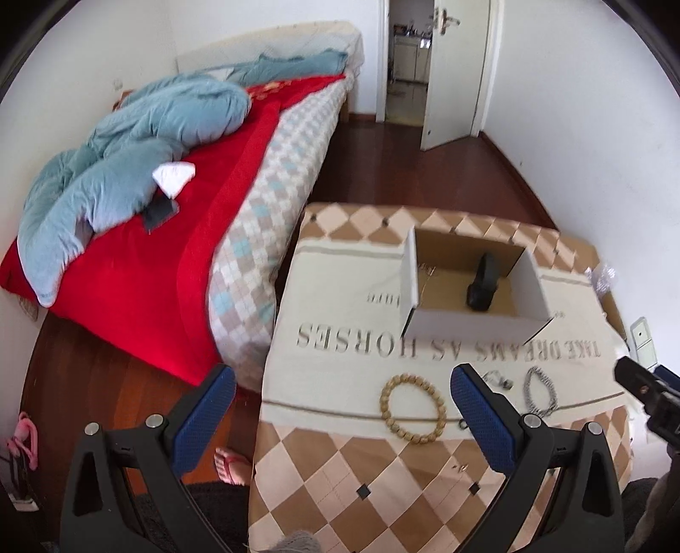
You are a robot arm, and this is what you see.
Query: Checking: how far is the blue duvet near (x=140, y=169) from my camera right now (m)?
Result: 0.38 m from the camera.
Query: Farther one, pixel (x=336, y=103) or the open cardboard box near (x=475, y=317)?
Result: Pixel (x=336, y=103), by depth.
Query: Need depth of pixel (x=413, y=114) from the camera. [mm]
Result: Maybe 2132 mm.
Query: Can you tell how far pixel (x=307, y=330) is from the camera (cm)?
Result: Roughly 31 cm.
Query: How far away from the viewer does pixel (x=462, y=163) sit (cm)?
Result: That's 149 cm.
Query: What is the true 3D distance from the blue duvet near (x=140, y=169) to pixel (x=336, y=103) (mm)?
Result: It comes to 936 mm.
